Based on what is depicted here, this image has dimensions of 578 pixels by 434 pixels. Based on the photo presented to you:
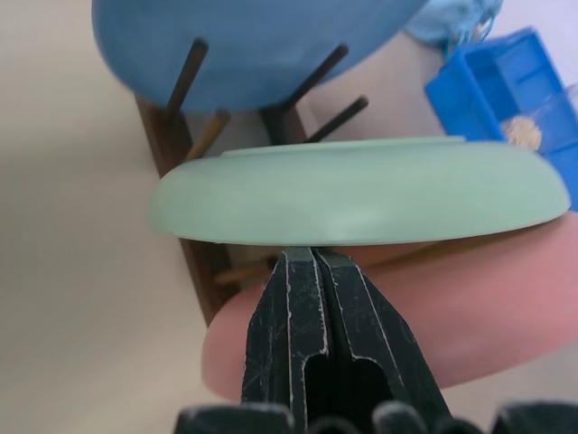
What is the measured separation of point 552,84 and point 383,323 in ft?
1.929

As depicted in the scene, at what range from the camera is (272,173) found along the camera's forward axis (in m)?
0.105

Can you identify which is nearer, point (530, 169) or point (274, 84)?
point (530, 169)

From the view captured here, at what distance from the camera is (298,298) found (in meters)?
0.068

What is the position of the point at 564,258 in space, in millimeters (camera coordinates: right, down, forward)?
(80, 12, 102)

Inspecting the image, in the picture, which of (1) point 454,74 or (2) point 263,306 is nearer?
(2) point 263,306

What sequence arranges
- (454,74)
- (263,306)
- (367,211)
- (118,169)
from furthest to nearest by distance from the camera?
(454,74)
(118,169)
(367,211)
(263,306)

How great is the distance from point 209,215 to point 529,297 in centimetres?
9.1

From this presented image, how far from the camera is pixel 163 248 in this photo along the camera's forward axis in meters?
0.227

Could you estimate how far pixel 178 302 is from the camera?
22.4 cm

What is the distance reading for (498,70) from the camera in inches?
20.06

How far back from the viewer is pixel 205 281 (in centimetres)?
23.0

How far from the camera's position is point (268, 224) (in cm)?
9.8

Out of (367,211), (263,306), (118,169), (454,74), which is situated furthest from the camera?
(454,74)

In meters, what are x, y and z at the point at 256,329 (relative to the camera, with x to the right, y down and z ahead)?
(-0.005, 0.021, 0.066)

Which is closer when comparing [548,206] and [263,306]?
[263,306]

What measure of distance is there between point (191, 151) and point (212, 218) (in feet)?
0.366

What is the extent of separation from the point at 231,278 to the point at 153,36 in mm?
145

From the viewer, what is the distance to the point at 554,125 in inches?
16.69

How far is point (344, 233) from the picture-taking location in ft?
0.301

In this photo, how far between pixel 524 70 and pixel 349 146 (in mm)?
529

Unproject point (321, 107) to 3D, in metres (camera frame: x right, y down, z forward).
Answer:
(0.032, -0.100, 0.326)

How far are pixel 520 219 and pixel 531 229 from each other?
0.051 ft
